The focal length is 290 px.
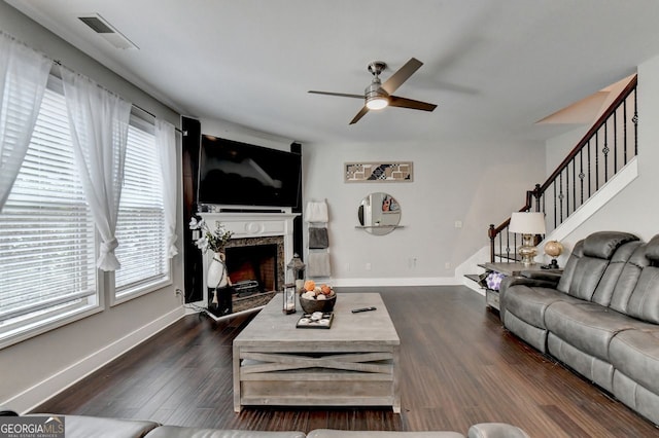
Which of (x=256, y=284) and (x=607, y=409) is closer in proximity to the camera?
(x=607, y=409)

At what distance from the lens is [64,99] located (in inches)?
89.6

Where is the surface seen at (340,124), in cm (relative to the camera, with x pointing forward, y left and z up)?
(418, -16, 137)

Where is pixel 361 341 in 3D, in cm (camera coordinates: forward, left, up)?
(180, -20, -77)

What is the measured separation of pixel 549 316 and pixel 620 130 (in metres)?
3.30

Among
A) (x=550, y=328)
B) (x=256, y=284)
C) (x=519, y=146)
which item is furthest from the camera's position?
(x=519, y=146)

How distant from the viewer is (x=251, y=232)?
4191mm

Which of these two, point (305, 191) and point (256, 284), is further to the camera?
point (305, 191)

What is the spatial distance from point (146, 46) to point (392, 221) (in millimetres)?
4181

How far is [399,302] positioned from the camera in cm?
418

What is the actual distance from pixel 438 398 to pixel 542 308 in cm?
133

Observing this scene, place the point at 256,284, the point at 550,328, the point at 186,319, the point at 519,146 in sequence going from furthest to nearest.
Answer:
the point at 519,146
the point at 256,284
the point at 186,319
the point at 550,328

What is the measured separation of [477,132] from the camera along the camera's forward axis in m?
4.57

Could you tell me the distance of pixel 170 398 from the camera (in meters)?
2.01

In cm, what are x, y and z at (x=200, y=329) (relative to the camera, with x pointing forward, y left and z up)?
(327, 147, -126)

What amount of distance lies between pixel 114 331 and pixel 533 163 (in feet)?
21.3

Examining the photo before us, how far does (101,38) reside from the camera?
7.23 feet

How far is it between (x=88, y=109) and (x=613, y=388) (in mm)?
4341

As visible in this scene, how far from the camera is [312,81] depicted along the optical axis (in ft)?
9.40

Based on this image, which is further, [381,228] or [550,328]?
[381,228]

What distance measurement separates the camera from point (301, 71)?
8.77 ft

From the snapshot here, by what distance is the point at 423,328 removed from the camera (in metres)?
3.23

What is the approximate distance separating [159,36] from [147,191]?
5.48ft
